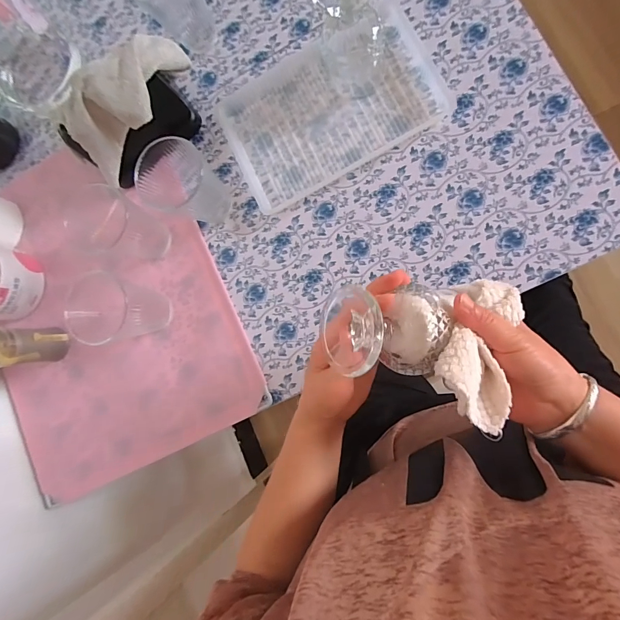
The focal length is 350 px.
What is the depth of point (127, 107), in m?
0.359
